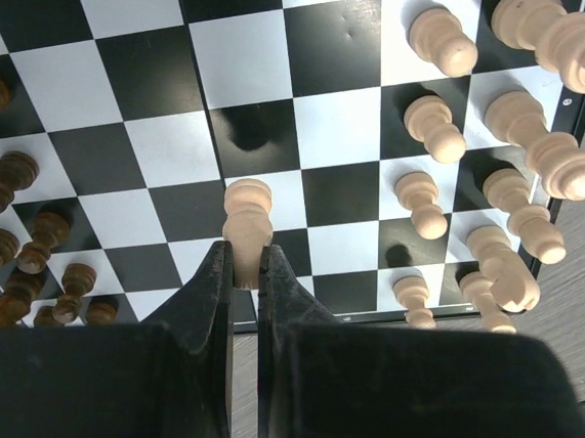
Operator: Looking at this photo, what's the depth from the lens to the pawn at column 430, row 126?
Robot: 5.9 inches, roughly.
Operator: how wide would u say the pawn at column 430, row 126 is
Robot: About 0.5 inches.
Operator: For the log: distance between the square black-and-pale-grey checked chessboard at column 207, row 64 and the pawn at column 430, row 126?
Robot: Approximately 3.1 inches.
